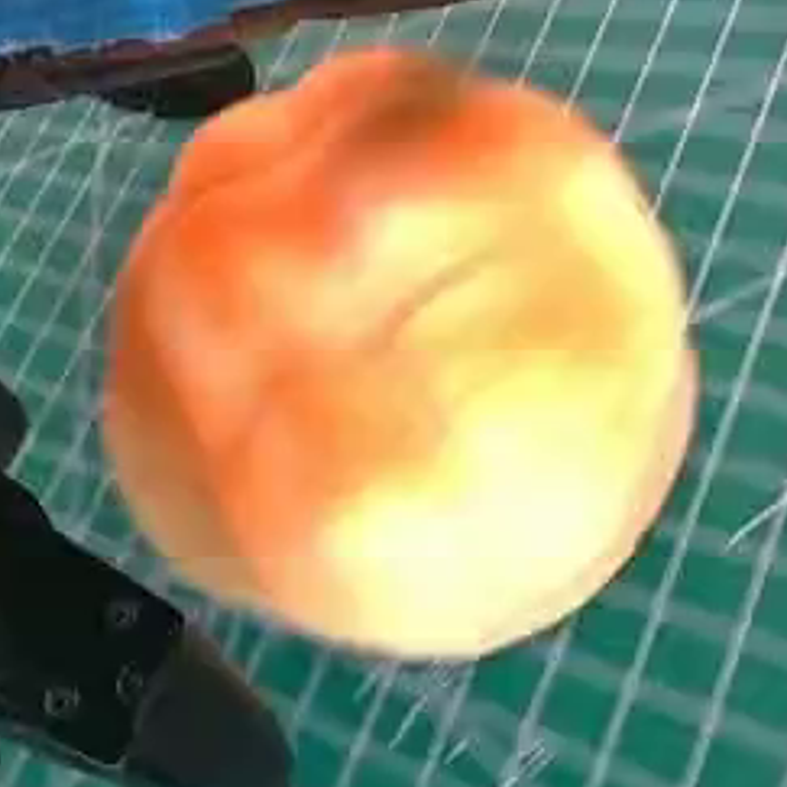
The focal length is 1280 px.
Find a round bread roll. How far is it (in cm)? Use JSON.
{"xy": [396, 416], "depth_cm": 13.0}
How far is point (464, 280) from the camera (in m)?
0.132
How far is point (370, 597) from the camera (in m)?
0.135
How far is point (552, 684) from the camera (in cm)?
15.2
